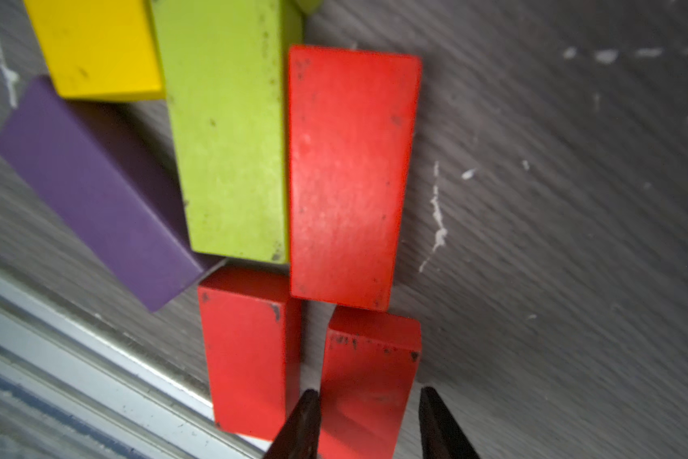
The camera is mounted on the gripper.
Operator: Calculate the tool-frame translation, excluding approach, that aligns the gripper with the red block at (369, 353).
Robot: left 0.3 cm; up 2.3 cm
